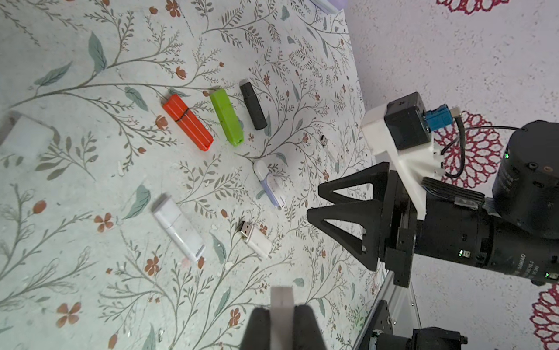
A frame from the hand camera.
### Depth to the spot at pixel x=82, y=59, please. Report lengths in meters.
0.209 m.

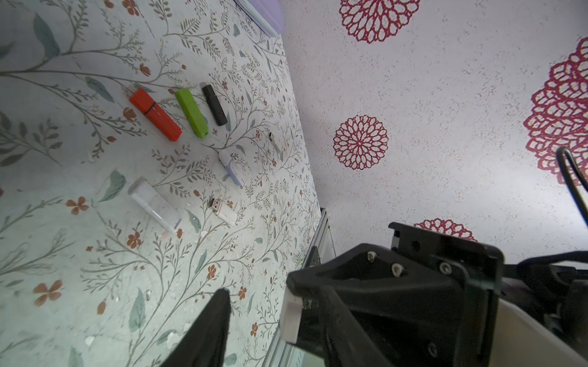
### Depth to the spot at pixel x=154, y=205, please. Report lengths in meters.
0.197 m.

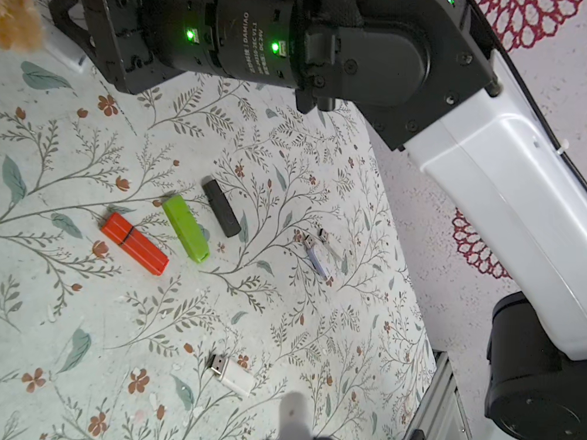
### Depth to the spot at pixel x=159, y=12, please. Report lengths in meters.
0.236 m.

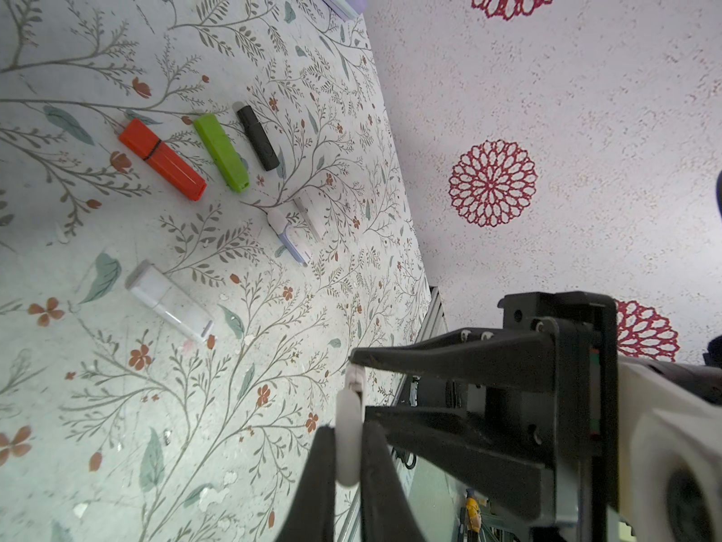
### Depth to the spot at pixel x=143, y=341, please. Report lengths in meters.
0.174 m.

